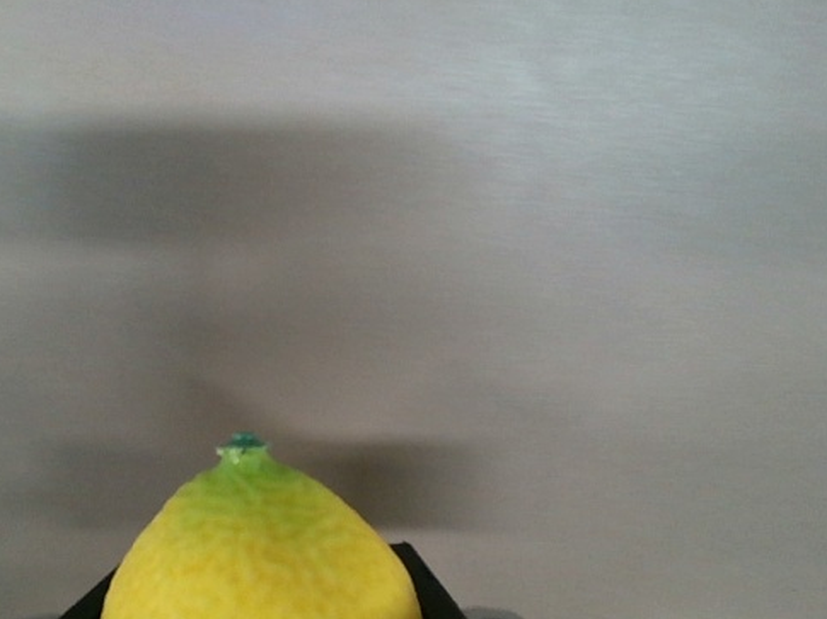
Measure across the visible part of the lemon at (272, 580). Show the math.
Real span ≈ 5.1 cm
Edge pixels: (113, 580), (410, 580)
Apparent span = 410 - 113 = 297 px
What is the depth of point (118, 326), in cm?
18.9
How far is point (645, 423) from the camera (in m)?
0.18
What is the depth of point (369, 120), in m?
0.17
